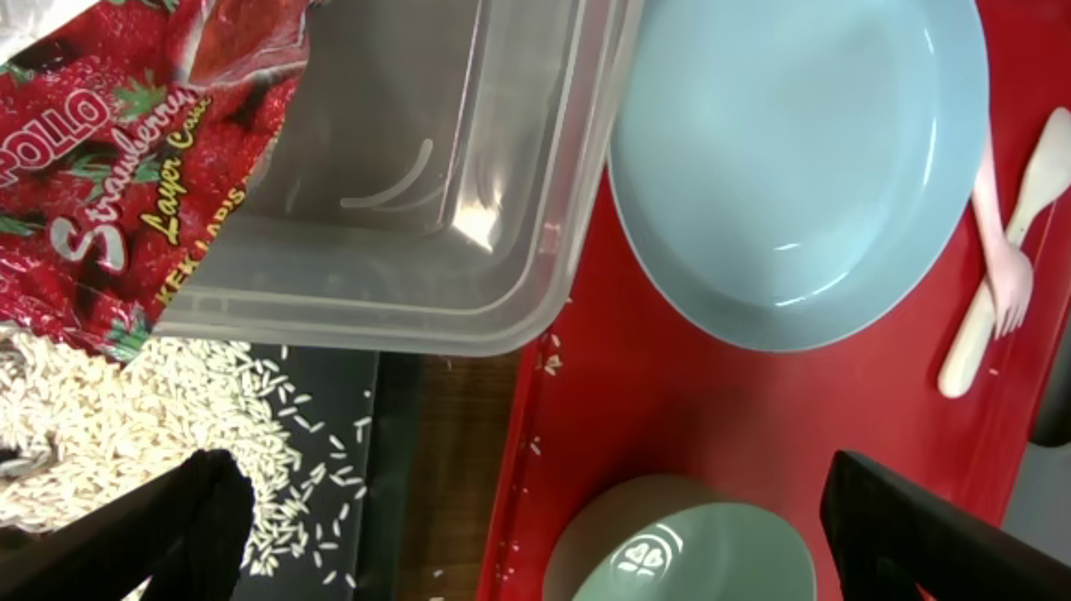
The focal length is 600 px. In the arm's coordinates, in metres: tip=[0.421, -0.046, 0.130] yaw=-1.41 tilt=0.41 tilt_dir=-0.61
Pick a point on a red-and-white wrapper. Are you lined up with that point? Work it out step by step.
Red-and-white wrapper: at (121, 141)
Going straight down, the gripper lands at: (429, 302)
Gap right in the image ~ -0.068 m
Gap up in the image ~ 0.054 m
Image right, in the arm's axes = (cos(yaw), sin(yaw)) = (cos(-1.41), sin(-1.41)) = (0.160, -0.987)
Image up, in the arm's axes = (-sin(yaw), cos(yaw)) = (0.987, 0.160)
Move = gap right * image right + gap up * image up = -0.068 * (0.160, -0.987) + 0.054 * (0.987, 0.160) = (0.042, 0.076) m
Target = tip + move = (0.421, -0.046) + (0.042, 0.076) = (0.463, 0.030) m
Length of the move = sqrt(0.042**2 + 0.076**2) = 0.087 m
Lined up (within 0.02 m)? 0.087 >= 0.02, so no
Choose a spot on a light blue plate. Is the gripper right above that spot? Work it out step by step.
Light blue plate: at (796, 121)
Going straight down, the gripper lands at: (429, 302)
Gap right in the image ~ 0.157 m
Gap up in the image ~ 0.071 m
Image right, in the arm's axes = (cos(yaw), sin(yaw)) = (cos(-1.41), sin(-1.41)) = (0.160, -0.987)
Image up, in the arm's axes = (-sin(yaw), cos(yaw)) = (0.987, 0.160)
Move = gap right * image right + gap up * image up = 0.157 * (0.160, -0.987) + 0.071 * (0.987, 0.160) = (0.095, -0.144) m
Target = tip + move = (0.421, -0.046) + (0.095, -0.144) = (0.516, -0.190) m
Length of the move = sqrt(0.095**2 + (-0.144)**2) = 0.173 m
Lined up (within 0.02 m)? 0.173 >= 0.02, so no
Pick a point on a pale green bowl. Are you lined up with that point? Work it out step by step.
Pale green bowl: at (685, 555)
Going straight down, the gripper lands at: (429, 302)
Gap right in the image ~ 0.118 m
Gap up in the image ~ -0.133 m
Image right, in the arm's axes = (cos(yaw), sin(yaw)) = (cos(-1.41), sin(-1.41)) = (0.160, -0.987)
Image up, in the arm's axes = (-sin(yaw), cos(yaw)) = (0.987, 0.160)
Move = gap right * image right + gap up * image up = 0.118 * (0.160, -0.987) + (-0.133) * (0.987, 0.160) = (-0.112, -0.138) m
Target = tip + move = (0.421, -0.046) + (-0.112, -0.138) = (0.309, -0.184) m
Length of the move = sqrt((-0.112)**2 + (-0.138)**2) = 0.178 m
Lined up (within 0.02 m)? 0.178 >= 0.02, so no
